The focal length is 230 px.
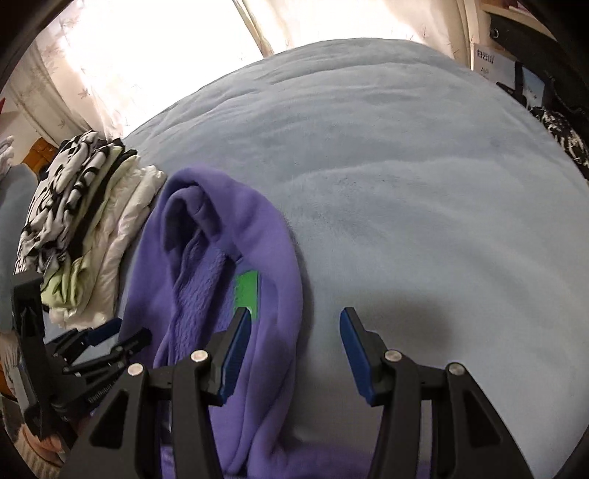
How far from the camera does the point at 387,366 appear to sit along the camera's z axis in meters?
0.07

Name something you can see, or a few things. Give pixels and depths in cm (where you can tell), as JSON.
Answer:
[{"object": "bright curtain", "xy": [147, 55]}, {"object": "purple garment", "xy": [220, 258], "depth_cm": 17.8}]

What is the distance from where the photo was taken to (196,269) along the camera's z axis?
182 mm

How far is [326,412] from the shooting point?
0.12m

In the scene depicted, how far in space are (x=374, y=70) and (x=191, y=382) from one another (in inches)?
20.44

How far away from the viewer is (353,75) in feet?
1.06

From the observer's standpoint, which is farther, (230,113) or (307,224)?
(230,113)

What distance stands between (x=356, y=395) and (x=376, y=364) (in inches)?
2.85

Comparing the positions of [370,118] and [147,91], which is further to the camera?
[147,91]

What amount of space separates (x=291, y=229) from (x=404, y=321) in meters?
0.12

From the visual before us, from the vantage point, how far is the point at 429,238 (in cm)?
15.7

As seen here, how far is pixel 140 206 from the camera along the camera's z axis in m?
0.28

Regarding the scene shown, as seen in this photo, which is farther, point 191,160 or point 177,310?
point 191,160

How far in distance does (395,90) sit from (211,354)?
40.4cm

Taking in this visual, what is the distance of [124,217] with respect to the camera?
254mm

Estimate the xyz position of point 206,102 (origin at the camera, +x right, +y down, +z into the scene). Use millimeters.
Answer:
(-247, -420, 490)

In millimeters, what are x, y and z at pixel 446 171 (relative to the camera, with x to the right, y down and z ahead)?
(152, -83, 179)

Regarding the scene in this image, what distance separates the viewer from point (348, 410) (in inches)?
4.61
